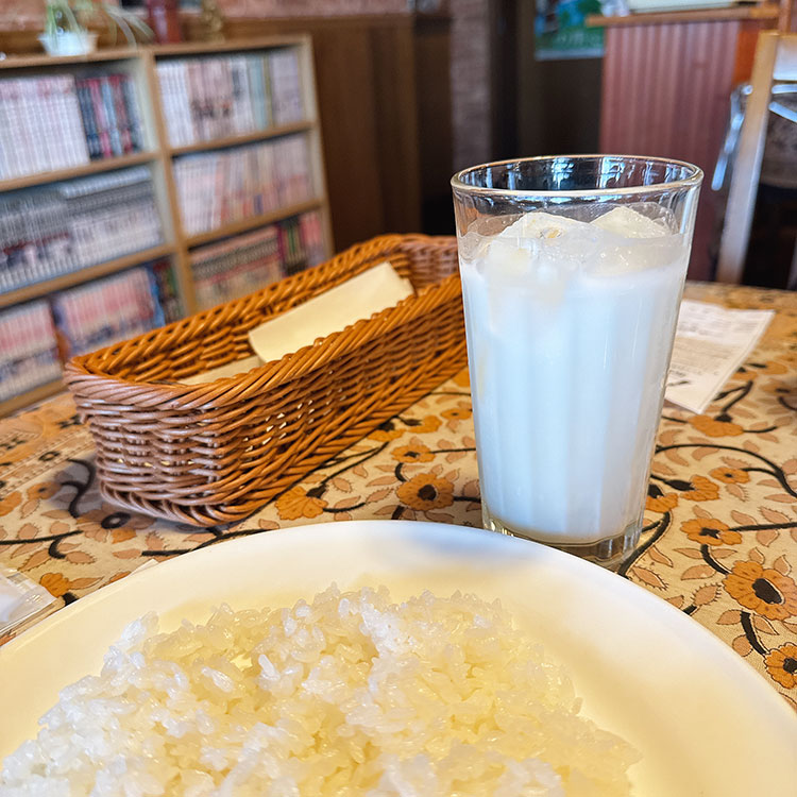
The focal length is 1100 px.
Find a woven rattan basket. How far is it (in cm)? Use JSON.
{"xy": [272, 397], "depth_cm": 44.1}
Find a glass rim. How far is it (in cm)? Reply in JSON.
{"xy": [582, 191], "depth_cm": 35.8}
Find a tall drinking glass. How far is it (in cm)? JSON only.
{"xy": [570, 337], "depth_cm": 37.2}
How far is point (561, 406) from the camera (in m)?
0.382
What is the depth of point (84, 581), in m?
0.416
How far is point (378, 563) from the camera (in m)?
0.389
